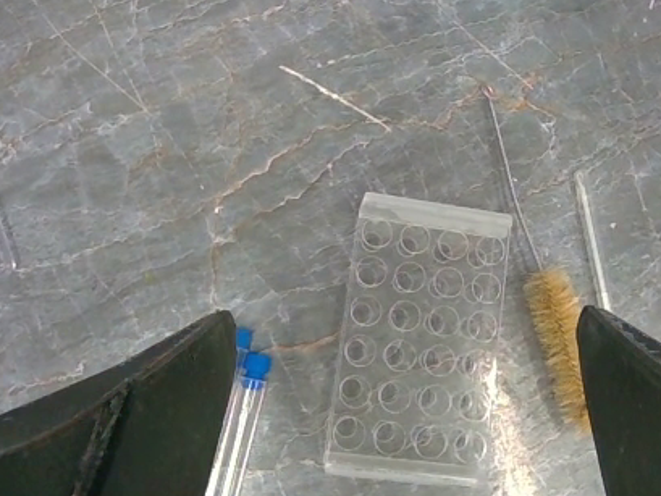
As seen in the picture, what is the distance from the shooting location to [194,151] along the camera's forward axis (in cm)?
34.3

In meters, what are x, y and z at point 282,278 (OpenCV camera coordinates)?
(-0.024, 0.016, 0.333)

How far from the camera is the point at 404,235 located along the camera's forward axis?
0.334 m

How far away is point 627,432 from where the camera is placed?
0.355ft

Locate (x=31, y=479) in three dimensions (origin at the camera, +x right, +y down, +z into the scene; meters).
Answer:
(-0.033, 0.026, 0.075)

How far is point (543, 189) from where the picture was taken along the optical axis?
13.67 inches

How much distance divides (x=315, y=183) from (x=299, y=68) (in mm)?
66

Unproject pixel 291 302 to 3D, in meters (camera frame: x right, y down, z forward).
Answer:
(-0.019, 0.028, 0.332)

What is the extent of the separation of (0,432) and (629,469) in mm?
99

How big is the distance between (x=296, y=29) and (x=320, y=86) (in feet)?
0.117

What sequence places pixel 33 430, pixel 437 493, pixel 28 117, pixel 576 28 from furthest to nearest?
pixel 576 28
pixel 28 117
pixel 437 493
pixel 33 430

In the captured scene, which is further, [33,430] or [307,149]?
[307,149]

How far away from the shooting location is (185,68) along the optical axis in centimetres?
35.1

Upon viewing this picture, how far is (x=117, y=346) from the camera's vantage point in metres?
0.325

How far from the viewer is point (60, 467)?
0.080 metres

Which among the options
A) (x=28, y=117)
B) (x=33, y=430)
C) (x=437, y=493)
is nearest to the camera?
(x=33, y=430)

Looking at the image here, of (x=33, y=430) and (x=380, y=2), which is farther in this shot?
(x=380, y=2)

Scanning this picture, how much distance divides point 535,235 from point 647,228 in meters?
0.068

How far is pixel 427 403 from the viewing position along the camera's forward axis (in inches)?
12.70

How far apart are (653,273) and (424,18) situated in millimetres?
198

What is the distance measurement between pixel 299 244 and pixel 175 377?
22.2cm

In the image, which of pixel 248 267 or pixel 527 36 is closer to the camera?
pixel 248 267

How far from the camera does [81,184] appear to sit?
1.109 ft
